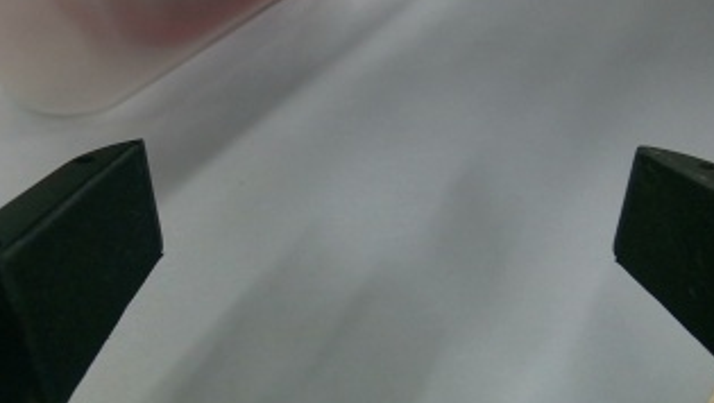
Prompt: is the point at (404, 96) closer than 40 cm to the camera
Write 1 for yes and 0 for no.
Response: 1

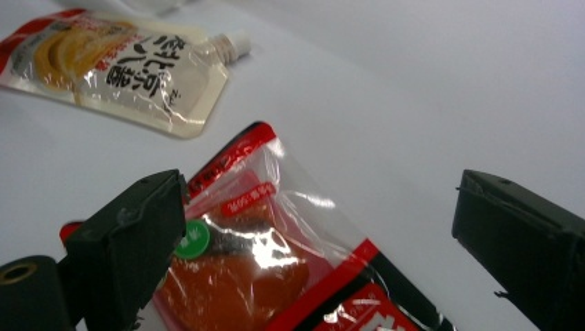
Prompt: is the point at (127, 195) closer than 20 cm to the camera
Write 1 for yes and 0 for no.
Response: 1

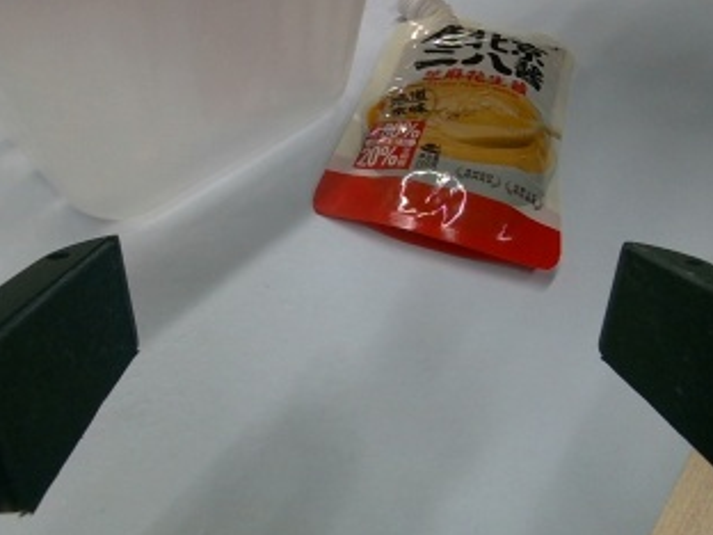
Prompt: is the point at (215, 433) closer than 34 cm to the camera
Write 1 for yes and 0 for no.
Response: 1

